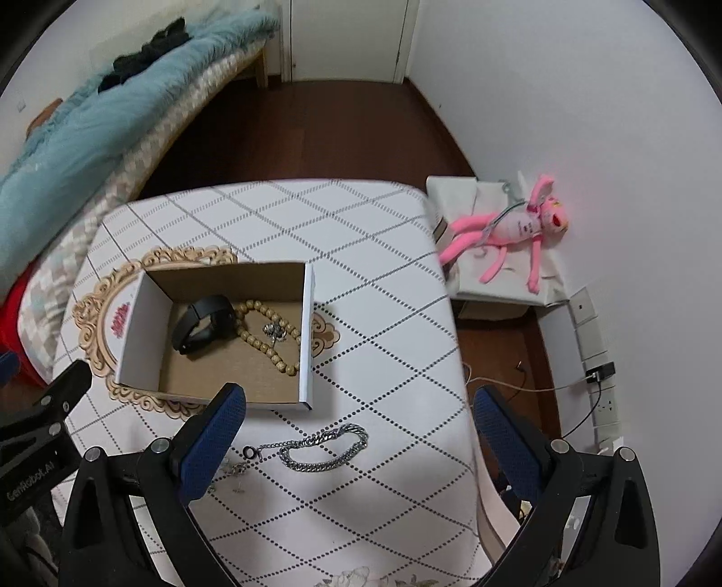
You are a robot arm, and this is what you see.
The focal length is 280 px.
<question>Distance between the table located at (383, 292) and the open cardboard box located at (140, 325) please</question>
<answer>Estimated: 26.1 centimetres.</answer>
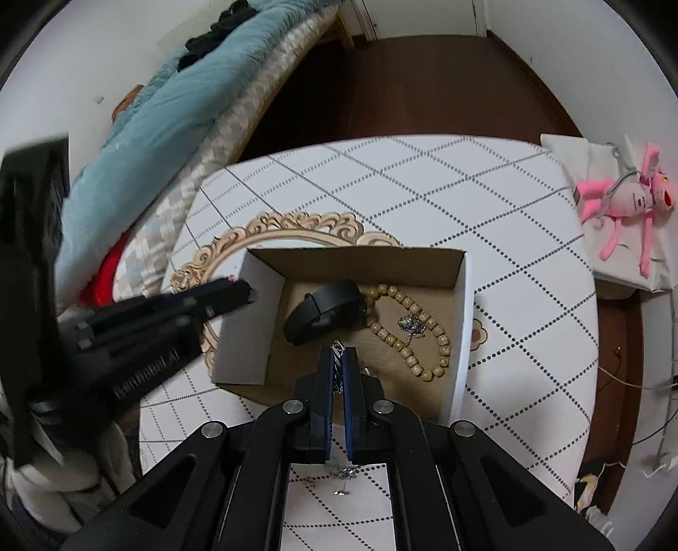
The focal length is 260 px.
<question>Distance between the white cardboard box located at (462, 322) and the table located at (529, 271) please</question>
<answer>Estimated: 11.8 centimetres.</answer>
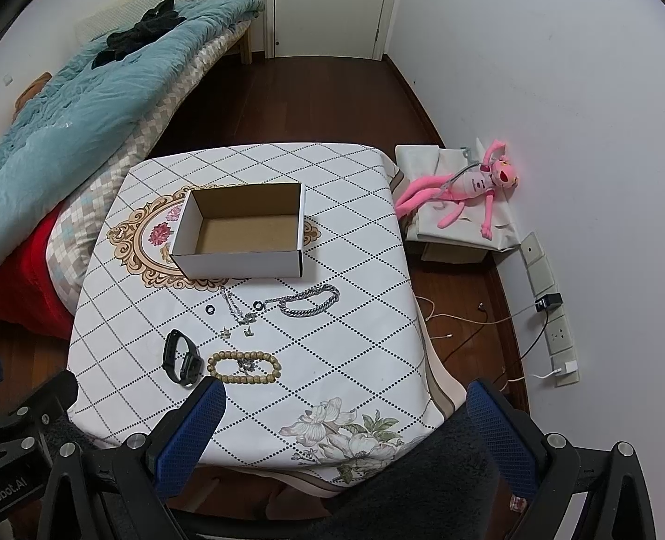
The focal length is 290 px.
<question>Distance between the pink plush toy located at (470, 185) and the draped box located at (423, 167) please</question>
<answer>Estimated: 18.5 centimetres.</answer>
